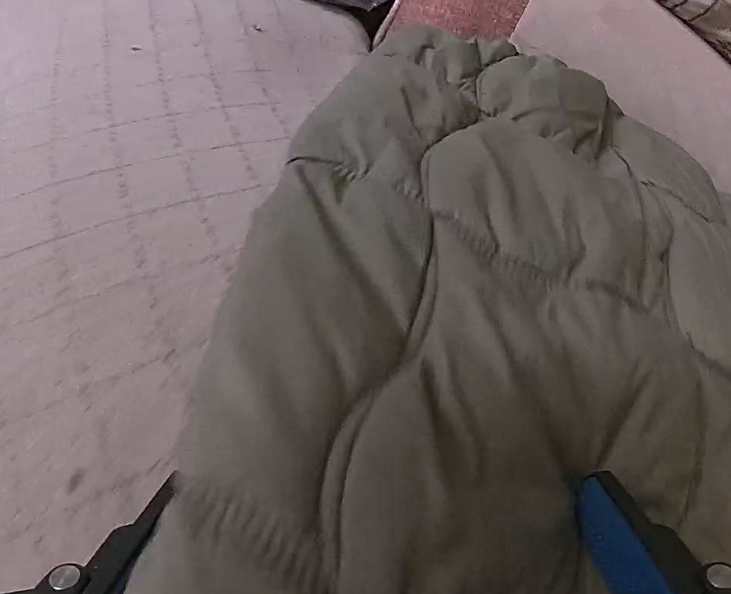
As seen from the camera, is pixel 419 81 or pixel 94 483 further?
pixel 419 81

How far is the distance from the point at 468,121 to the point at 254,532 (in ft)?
0.487

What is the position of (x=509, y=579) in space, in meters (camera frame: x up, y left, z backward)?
(-0.061, -0.031, -0.086)

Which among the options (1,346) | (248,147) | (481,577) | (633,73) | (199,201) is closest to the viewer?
(481,577)

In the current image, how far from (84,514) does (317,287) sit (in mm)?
108

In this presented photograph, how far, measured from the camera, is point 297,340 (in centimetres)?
9.7

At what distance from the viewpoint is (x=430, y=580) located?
7.9cm

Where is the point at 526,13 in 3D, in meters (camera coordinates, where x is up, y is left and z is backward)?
(0.262, -0.141, -0.356)

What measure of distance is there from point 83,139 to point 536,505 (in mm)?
256

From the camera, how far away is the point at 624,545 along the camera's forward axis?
7.6 cm

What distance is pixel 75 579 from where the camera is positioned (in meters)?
0.062

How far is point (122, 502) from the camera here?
0.420 ft

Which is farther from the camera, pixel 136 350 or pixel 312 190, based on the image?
pixel 136 350

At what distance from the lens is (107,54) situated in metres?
0.250

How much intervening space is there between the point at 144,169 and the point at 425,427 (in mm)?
194

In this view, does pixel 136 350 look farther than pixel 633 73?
No

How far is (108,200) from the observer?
7.64 inches

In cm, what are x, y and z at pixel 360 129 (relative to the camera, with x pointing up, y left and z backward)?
(5.2, 0.2, -14.1)

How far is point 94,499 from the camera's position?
12.5cm

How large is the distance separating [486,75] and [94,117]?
20.5cm

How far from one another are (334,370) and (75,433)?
0.105 m

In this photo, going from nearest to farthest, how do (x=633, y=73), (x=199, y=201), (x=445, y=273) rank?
(x=445, y=273) < (x=199, y=201) < (x=633, y=73)

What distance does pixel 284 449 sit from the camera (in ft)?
0.279
